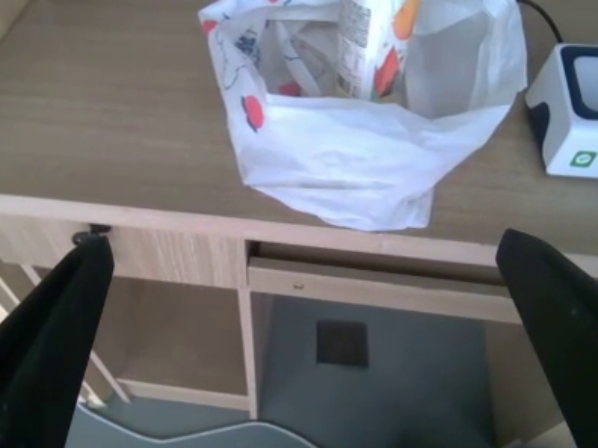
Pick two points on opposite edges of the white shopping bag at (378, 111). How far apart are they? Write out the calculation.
True span ≈ 23.1 cm
Opposite edges: (225, 111), (508, 111)
Span in pixels = 508 - 225 = 283 px
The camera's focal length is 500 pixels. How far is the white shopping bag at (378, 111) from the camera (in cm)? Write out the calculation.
Depth = focal length * true span / span in pixels = 500 * 23.1 / 283 = 40.8 cm
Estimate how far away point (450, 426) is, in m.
1.034
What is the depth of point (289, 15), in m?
0.506
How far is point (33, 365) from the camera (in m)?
0.085
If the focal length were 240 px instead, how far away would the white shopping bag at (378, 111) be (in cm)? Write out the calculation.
Depth = focal length * true span / span in pixels = 240 * 23.1 / 283 = 19.6 cm
